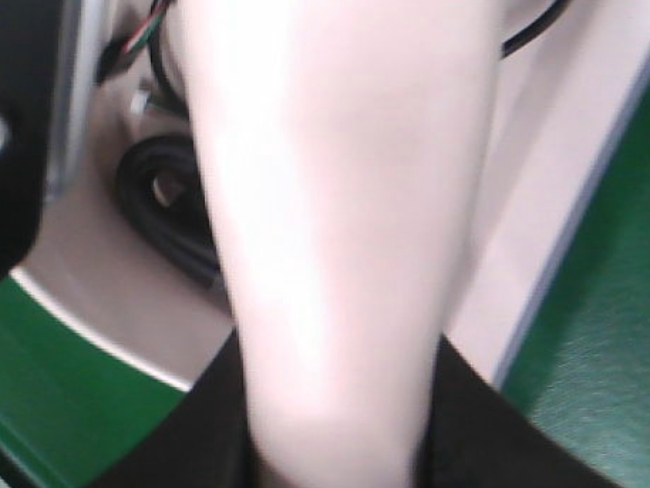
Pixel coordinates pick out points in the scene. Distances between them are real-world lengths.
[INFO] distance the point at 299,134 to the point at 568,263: 15cm
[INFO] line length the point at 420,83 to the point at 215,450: 5cm
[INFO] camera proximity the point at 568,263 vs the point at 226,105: The point at 226,105
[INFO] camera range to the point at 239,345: 10cm
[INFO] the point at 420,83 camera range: 8cm
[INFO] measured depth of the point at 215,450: 8cm
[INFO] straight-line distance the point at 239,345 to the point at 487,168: 13cm
